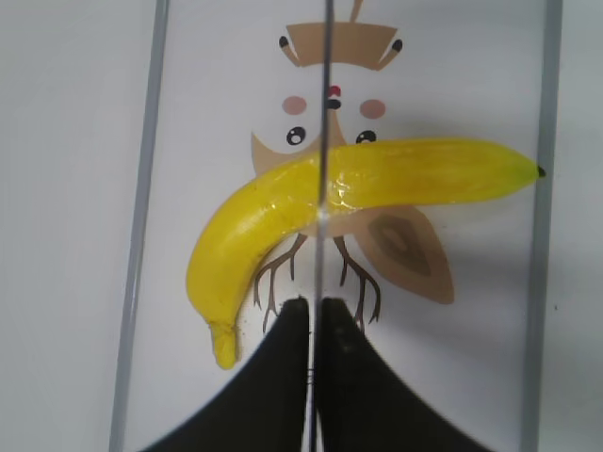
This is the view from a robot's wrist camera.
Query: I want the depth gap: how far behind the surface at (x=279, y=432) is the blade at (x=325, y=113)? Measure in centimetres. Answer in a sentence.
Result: Behind the surface at (x=279, y=432), at a greater camera distance, sits the blade at (x=325, y=113), by 19.4 cm.
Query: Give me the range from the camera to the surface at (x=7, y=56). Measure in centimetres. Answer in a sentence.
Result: The camera is separated from the surface at (x=7, y=56) by 29.8 cm.
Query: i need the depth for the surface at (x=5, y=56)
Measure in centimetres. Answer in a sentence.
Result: In camera coordinates, the surface at (x=5, y=56) has a depth of 29.8 cm.
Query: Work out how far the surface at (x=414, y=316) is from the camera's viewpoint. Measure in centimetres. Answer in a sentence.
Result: The distance from the camera to the surface at (x=414, y=316) is 24.2 cm.
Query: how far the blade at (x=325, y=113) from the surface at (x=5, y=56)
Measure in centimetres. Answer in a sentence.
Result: distance from the blade at (x=325, y=113) to the surface at (x=5, y=56) is roughly 21.2 cm
